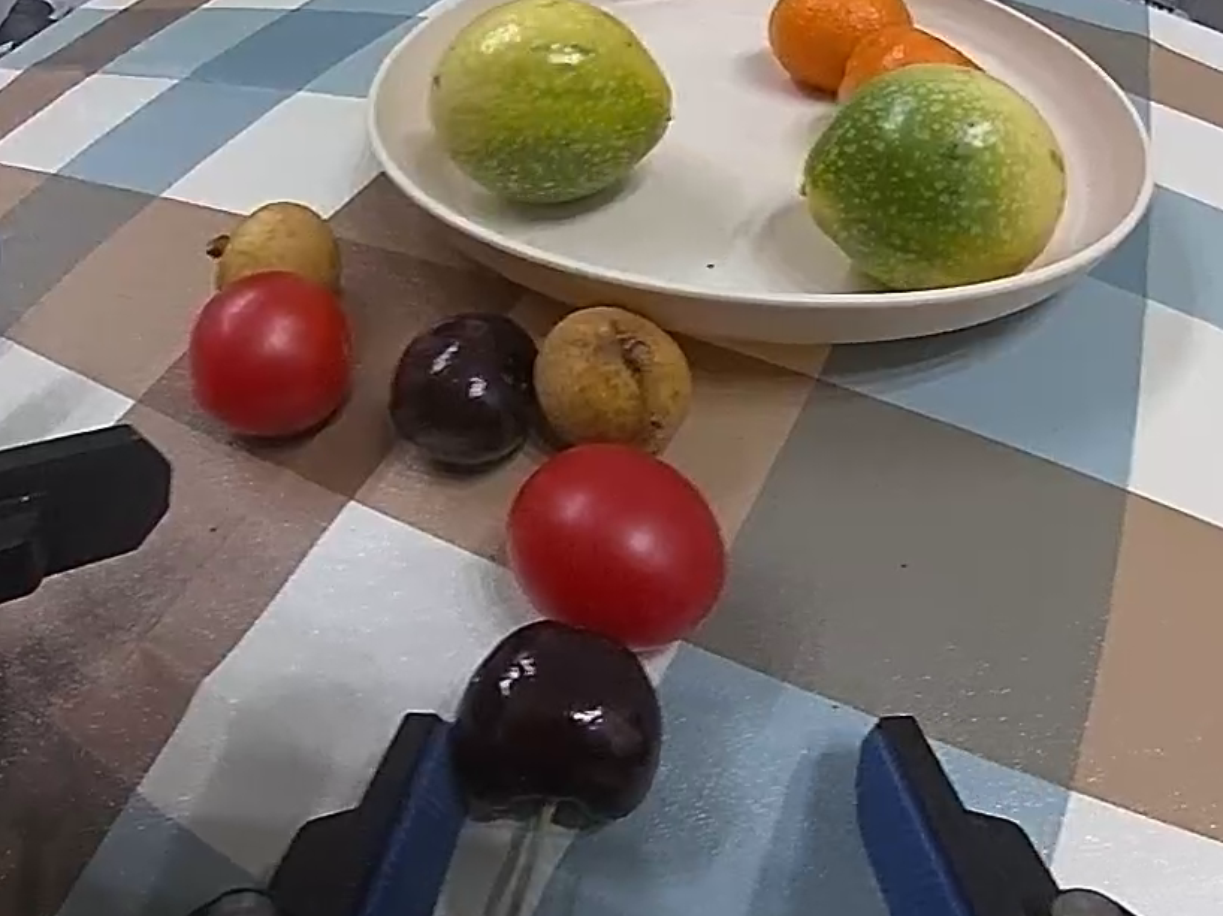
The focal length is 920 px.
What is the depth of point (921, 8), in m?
0.255
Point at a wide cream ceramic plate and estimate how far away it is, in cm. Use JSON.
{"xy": [707, 245], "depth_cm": 19.8}
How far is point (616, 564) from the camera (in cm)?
12.3
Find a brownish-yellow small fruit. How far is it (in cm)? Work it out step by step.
Location: (616, 380)
Opposite edges: (535, 371), (692, 385)
Span in the image = √((692 − 535)² + (385 − 371)²) = 158 px
True span ≈ 2.6 cm
Depth = focal length × true span / span in the image = 920 × 2.6 / 158 = 15.1 cm
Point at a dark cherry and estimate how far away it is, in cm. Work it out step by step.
Location: (558, 718)
Opposite edges: (457, 715), (661, 734)
Span in the image = √((661 − 457)² + (734 − 715)²) = 205 px
True span ≈ 2.6 cm
Depth = focal length × true span / span in the image = 920 × 2.6 / 205 = 11.7 cm
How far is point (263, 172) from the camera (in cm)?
23.2
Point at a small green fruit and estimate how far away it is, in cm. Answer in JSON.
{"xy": [550, 97], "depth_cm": 17.1}
